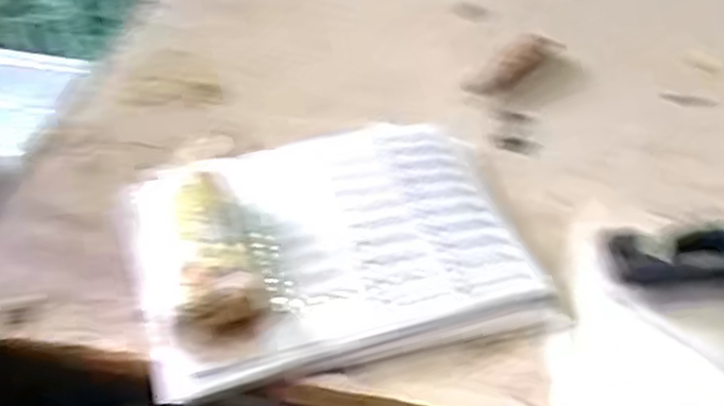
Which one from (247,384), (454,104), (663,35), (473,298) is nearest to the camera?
(247,384)

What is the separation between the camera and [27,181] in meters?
0.613

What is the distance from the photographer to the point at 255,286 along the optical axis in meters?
0.494

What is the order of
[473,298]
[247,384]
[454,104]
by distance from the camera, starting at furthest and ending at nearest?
[454,104], [473,298], [247,384]

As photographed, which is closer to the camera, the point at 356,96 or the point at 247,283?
the point at 247,283

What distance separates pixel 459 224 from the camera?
1.864 feet

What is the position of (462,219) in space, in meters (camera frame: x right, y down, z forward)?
(0.075, 0.012, 0.572)

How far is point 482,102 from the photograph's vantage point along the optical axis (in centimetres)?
70.4

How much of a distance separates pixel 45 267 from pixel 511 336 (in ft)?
1.077

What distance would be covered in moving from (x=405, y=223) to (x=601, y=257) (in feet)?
0.471

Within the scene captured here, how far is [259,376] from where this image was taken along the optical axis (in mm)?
465

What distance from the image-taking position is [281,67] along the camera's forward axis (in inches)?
29.73

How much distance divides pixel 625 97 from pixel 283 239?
0.372 meters

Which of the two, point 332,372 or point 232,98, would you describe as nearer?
point 332,372

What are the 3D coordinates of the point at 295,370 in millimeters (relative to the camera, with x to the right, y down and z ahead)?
(-41, 103, 473)

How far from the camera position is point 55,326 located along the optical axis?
51.9cm

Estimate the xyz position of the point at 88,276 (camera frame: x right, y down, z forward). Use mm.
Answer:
(-193, 52, 550)

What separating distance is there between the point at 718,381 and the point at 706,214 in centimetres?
17.1

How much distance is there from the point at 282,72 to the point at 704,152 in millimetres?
391

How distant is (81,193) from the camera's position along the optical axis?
60.2cm

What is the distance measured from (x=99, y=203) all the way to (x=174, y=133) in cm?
9.9

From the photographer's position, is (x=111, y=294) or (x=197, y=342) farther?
(x=111, y=294)

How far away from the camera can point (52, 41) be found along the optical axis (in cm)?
111.4
